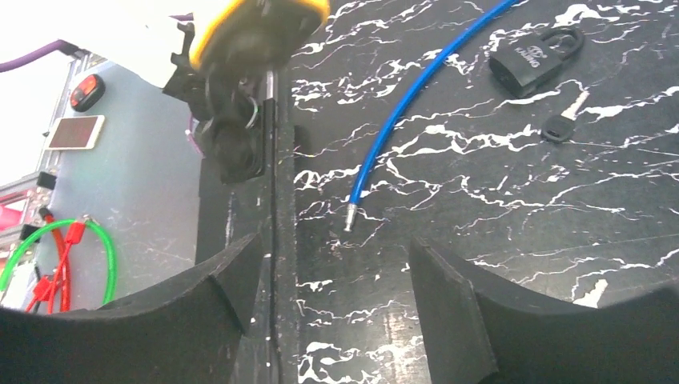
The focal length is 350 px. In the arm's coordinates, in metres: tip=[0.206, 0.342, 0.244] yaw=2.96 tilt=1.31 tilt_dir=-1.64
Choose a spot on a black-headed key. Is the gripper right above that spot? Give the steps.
Black-headed key: pixel (560, 124)
Where the gripper would land: (414, 299)
Offset right in the picture ≈ 0.163 m
Offset up in the picture ≈ 0.156 m
Picture right, in the arm's axes = (cos(yaw), sin(yaw)) = (cos(2.96), sin(2.96)) = (-0.984, 0.181)
Picture up, in the arm's axes = (-sin(yaw), cos(yaw)) = (-0.181, -0.984)
Move = offset right * picture right + offset up * picture up = 0.163 * (-0.984, 0.181) + 0.156 * (-0.181, -0.984) = (-0.189, -0.124) m
Target = tip + move = (0.206, 0.342) + (-0.189, -0.124) = (0.017, 0.218) m
Distance to move = sqrt((-0.189)^2 + (-0.124)^2) = 0.226 m
Lined up (within 0.02 m)? 0.226 >= 0.02, so no
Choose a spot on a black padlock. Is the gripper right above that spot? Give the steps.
Black padlock: pixel (532, 60)
Where the gripper would land: (414, 299)
Offset right in the picture ≈ 0.149 m
Offset up in the picture ≈ 0.223 m
Picture right, in the arm's axes = (cos(yaw), sin(yaw)) = (cos(2.96), sin(2.96)) = (-0.984, 0.181)
Picture up, in the arm's axes = (-sin(yaw), cos(yaw)) = (-0.181, -0.984)
Move = offset right * picture right + offset up * picture up = 0.149 * (-0.984, 0.181) + 0.223 * (-0.181, -0.984) = (-0.187, -0.192) m
Target = tip + move = (0.206, 0.342) + (-0.187, -0.192) = (0.019, 0.150) m
Distance to move = sqrt((-0.187)^2 + (-0.192)^2) = 0.268 m
Lined up (within 0.02 m)? 0.268 >= 0.02, so no
